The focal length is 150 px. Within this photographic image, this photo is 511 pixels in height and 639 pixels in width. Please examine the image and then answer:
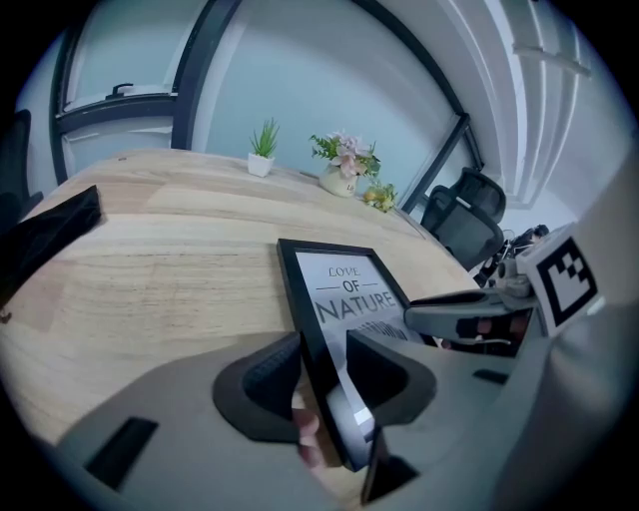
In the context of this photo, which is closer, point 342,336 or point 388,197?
point 342,336

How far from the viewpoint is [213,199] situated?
0.600 feet

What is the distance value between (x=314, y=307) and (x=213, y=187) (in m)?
0.251

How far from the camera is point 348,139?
0.317 meters

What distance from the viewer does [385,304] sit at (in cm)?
15.3

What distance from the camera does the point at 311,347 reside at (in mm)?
104

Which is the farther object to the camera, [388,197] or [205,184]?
[388,197]

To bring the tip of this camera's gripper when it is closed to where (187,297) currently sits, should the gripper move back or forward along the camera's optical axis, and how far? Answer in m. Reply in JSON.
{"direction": "back", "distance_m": 0.022}

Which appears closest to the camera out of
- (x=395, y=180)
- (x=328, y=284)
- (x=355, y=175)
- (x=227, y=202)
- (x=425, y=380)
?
(x=425, y=380)

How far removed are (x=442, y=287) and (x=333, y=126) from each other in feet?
2.975

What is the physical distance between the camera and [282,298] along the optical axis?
0.125 metres

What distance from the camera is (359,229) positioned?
1.024 feet

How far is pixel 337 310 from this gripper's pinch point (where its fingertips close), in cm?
2.4

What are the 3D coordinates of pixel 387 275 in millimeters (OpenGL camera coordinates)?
(85, -25, -184)

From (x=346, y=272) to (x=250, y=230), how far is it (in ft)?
0.411

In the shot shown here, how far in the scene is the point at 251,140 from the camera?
0.601 metres

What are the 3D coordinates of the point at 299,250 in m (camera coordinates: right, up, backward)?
(-0.024, 0.007, -0.157)

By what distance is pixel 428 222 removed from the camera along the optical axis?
2.579ft

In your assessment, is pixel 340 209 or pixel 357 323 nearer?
pixel 357 323

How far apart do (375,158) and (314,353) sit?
1.660 feet

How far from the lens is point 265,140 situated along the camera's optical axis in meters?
0.274

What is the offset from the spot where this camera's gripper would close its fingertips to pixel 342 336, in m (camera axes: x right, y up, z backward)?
(0.010, -0.016, -0.010)

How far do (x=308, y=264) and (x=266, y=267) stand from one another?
0.137 ft

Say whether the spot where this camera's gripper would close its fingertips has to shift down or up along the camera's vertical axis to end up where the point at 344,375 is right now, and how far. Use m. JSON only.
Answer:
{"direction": "down", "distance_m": 0.042}

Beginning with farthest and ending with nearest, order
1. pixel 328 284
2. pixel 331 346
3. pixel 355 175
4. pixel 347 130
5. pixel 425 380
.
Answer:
pixel 347 130
pixel 355 175
pixel 328 284
pixel 331 346
pixel 425 380

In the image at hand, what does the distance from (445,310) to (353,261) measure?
0.112 metres

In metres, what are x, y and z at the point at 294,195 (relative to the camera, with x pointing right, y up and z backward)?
(-0.059, 0.130, -0.301)
